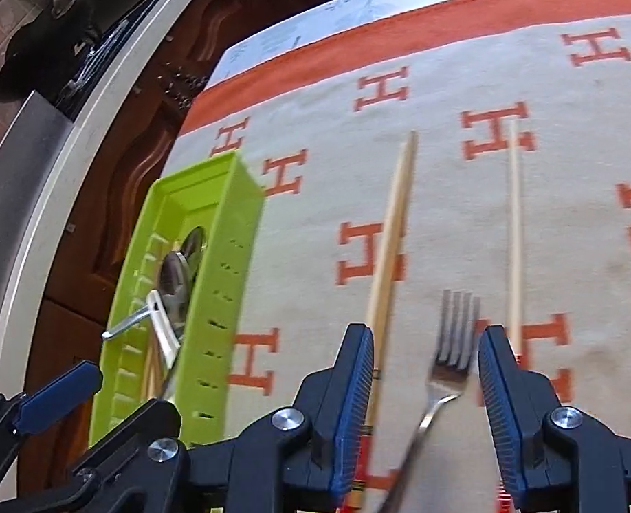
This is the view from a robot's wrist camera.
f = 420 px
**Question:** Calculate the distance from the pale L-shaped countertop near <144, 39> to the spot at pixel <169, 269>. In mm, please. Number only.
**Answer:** 465

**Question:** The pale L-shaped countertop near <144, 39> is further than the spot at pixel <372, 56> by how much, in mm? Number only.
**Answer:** 224

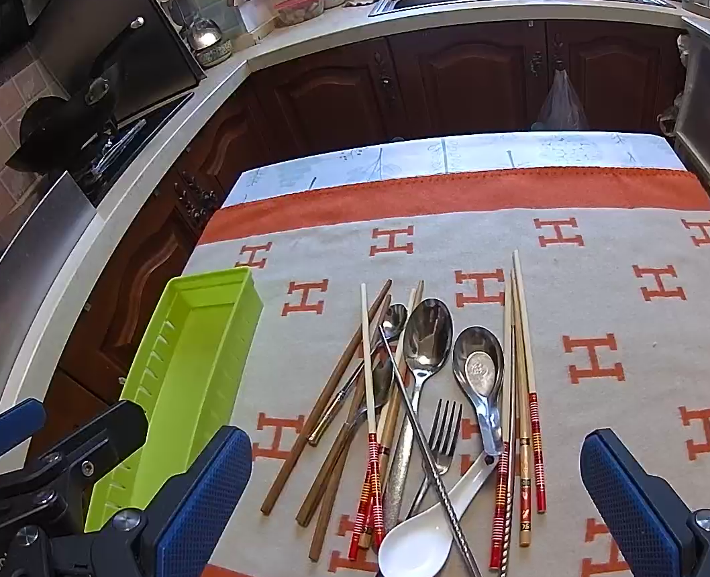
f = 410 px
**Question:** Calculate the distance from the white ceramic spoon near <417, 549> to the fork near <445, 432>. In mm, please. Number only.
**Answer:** 91

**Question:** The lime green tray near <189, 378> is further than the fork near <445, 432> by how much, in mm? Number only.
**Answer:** 115

